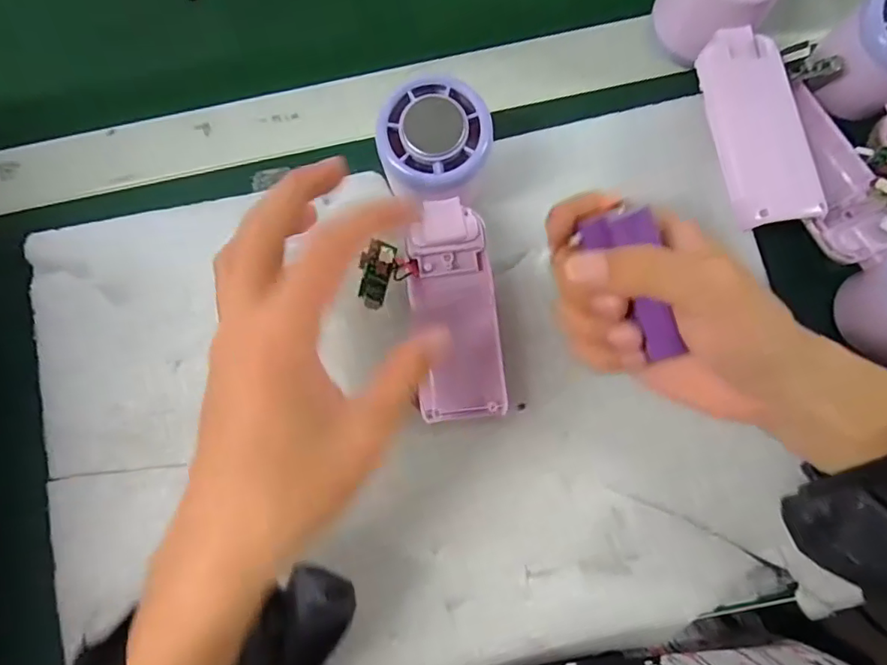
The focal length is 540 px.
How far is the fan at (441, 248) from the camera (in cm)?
27.5
